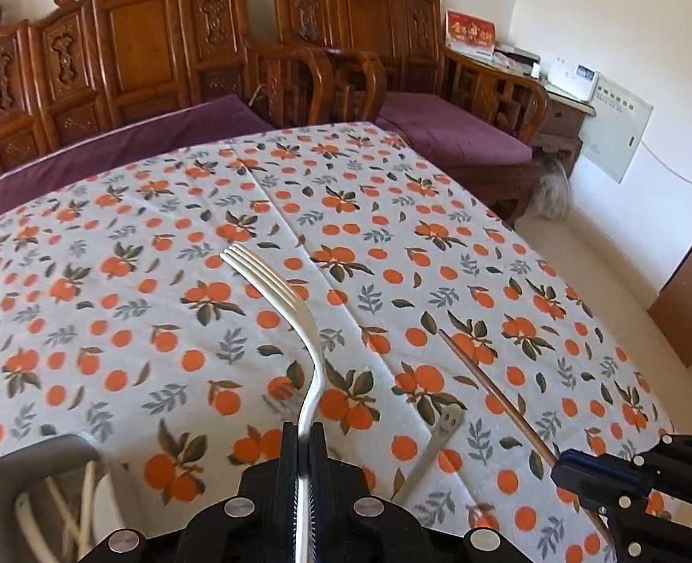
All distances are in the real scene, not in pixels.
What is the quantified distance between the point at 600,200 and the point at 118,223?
1.846m

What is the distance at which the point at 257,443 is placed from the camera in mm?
242

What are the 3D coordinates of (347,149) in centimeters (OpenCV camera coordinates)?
(0.7, -22.2, 60.3)

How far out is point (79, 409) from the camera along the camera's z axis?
9.15 inches

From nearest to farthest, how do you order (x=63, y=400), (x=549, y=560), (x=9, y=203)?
(x=549, y=560)
(x=63, y=400)
(x=9, y=203)

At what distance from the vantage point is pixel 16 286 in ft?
1.037

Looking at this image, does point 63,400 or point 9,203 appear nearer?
point 63,400

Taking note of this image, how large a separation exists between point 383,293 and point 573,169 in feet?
5.592

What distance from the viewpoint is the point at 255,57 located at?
1010mm

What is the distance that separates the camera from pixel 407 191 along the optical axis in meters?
0.524

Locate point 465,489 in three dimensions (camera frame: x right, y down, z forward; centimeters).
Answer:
(9.3, 14.8, 23.5)

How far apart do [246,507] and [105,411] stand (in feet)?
0.793

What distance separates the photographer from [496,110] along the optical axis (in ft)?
3.963

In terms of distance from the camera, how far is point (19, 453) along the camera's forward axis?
0.152 metres

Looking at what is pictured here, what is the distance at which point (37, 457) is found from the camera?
0.163m

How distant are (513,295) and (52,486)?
1.565 ft

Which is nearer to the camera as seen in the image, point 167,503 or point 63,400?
point 167,503
